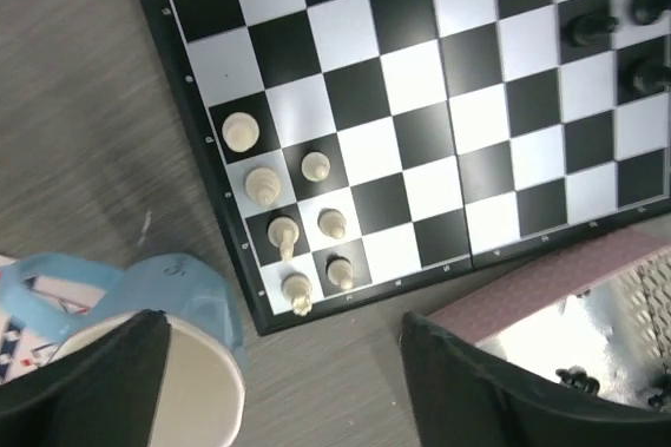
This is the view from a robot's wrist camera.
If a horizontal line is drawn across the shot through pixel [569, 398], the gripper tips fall above it.
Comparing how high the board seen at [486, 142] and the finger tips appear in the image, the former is higher.
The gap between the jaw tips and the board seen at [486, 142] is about 7 inches.
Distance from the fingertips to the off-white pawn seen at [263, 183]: 5 inches.
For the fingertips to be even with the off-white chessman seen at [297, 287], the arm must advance 3 inches.
